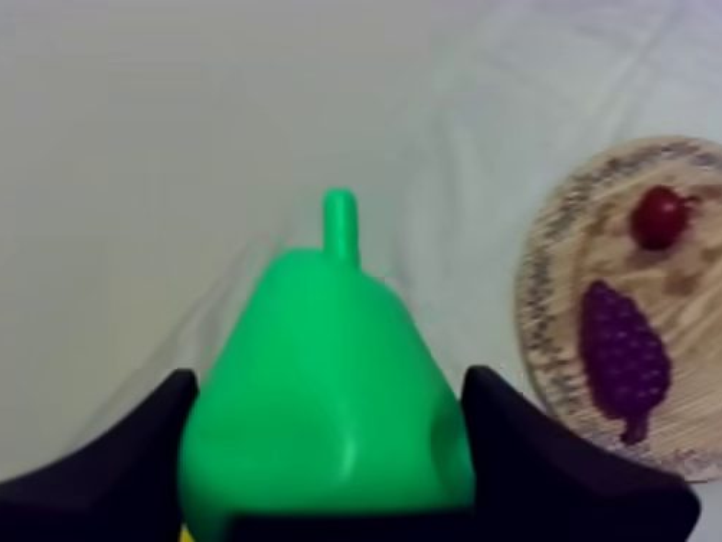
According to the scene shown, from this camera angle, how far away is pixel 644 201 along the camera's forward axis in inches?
18.15

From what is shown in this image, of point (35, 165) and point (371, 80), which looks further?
point (371, 80)

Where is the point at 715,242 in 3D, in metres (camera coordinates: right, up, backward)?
(0.343, 0.027, -0.458)

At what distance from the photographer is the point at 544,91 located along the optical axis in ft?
1.900

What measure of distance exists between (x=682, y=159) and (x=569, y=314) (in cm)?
20.2

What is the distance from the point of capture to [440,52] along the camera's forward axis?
0.643 metres

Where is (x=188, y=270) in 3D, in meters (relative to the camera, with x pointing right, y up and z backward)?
(-0.191, 0.001, -0.597)

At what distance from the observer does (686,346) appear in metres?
0.441

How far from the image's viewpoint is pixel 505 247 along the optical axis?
1.764 ft

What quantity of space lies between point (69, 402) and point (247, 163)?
355 millimetres

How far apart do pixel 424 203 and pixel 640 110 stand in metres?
0.264

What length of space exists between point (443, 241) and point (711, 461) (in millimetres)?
340

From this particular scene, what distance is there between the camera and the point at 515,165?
0.563 m

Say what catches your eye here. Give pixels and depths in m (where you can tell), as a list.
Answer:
- green pear (322, 339)
- board (696, 420): 0.414 m

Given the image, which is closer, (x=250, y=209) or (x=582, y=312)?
(x=582, y=312)

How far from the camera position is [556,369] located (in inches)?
18.56

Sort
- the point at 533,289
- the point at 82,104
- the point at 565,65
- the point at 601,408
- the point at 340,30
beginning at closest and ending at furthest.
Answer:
the point at 82,104, the point at 601,408, the point at 533,289, the point at 340,30, the point at 565,65

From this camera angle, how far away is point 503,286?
20.69 inches
